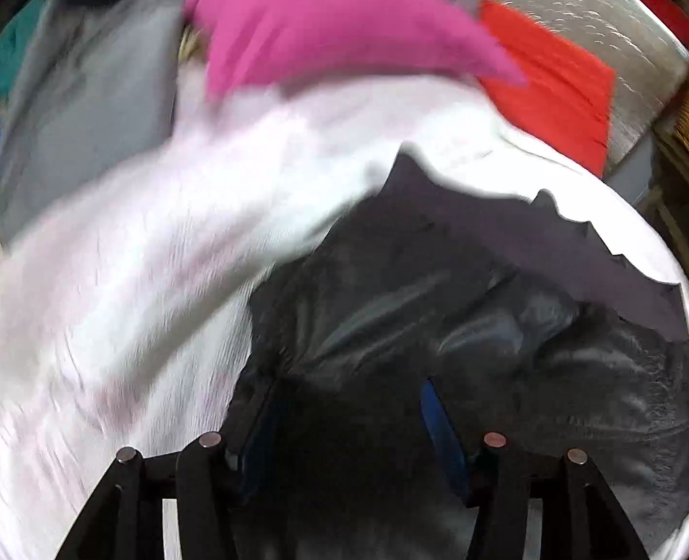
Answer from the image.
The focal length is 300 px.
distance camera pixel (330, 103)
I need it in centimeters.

31.7

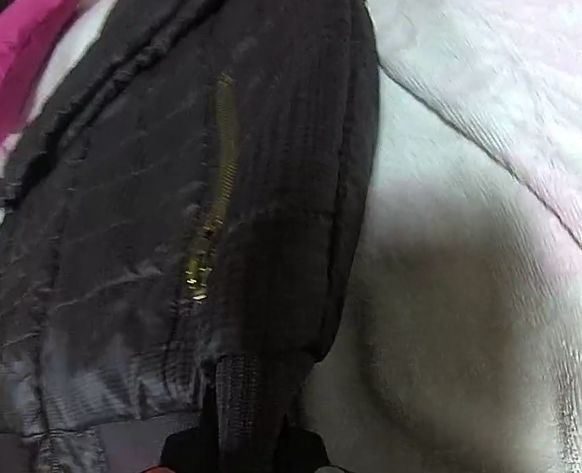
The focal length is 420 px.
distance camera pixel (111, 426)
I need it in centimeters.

16.0

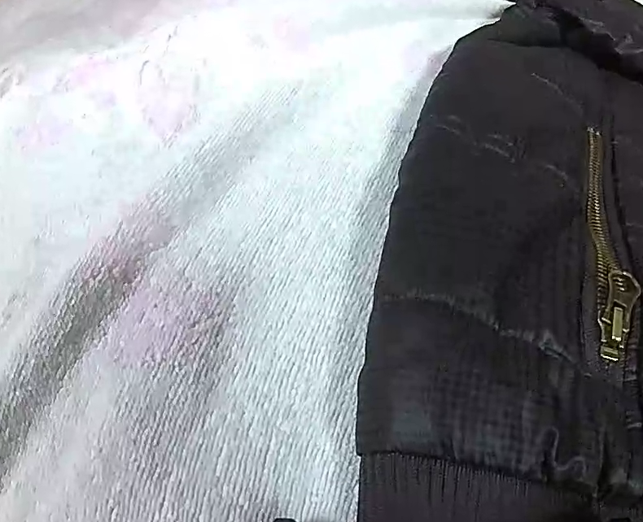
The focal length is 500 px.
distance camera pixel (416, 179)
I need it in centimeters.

16.9

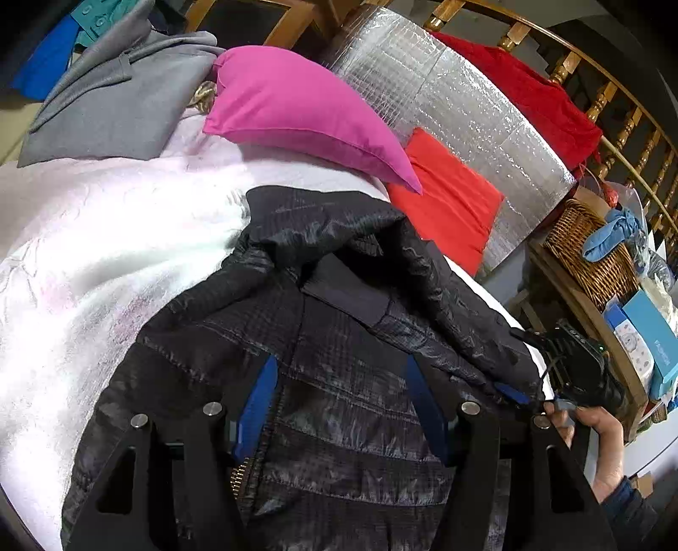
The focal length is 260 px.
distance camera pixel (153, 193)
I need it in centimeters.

21.8

